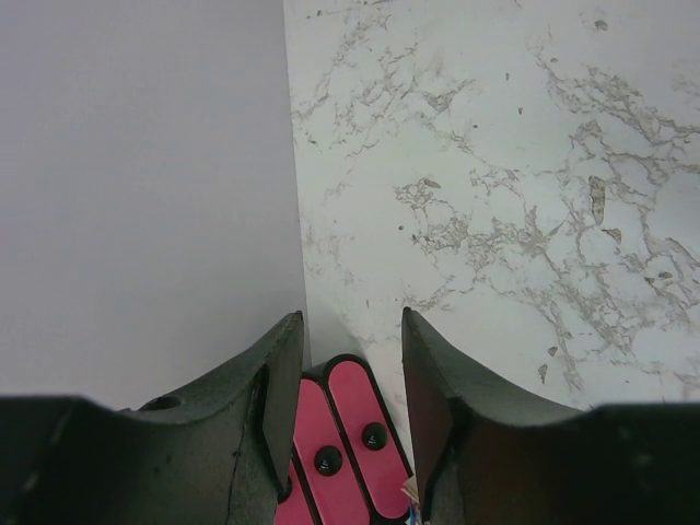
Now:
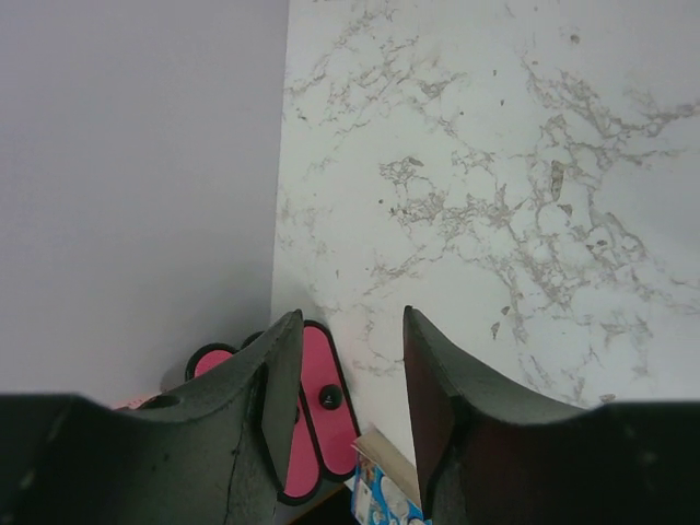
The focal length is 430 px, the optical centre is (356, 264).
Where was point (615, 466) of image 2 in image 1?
on the gripper
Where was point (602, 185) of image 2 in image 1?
[657, 204]
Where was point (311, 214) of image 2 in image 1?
[334, 242]
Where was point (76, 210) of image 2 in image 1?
[98, 270]
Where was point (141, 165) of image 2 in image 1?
[156, 215]
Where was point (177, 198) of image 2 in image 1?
[197, 242]
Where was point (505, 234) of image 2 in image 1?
[542, 264]
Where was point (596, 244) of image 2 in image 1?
[657, 277]
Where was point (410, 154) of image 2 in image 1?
[425, 175]
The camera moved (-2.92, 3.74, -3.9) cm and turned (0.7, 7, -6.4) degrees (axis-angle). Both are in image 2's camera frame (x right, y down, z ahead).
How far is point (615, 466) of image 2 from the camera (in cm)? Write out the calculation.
Match in image 1: it moves with the camera, so can't triangulate
Estimated depth ≈ 3.4 cm
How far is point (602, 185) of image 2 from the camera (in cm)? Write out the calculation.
Match in image 1: (657, 204)
Lens distortion: small
With the camera's turn undone = (657, 204) rotated by (-0.7, -7, 6.4) degrees = (588, 242)
Shift in y = 242 − 185 = 57 px
Pixels from centre = 242 − 264 = -22 px
Depth = (focal length × move down − pixels from centre × move ahead) ÷ shift = (430 × 3.74 − (-22) × (-3.9)) ÷ 57 = (1608.2 − 85.8) ÷ 57 = 1522.4 ÷ 57 = 26.7 cm
